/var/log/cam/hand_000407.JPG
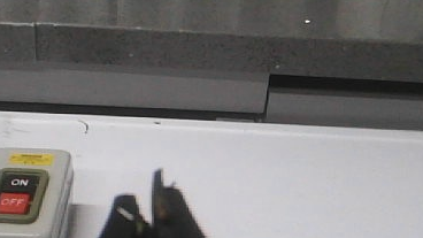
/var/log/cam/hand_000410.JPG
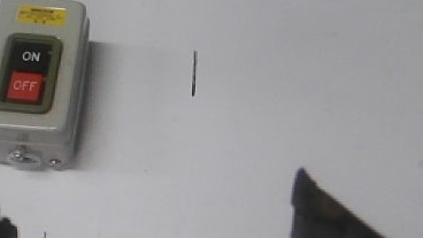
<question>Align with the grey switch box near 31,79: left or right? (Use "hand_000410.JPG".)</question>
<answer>left</answer>
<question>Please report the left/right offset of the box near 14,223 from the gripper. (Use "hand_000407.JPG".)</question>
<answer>left by 7.6 centimeters</answer>
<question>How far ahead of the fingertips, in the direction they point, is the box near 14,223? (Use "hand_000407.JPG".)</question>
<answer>17.7 centimeters</answer>
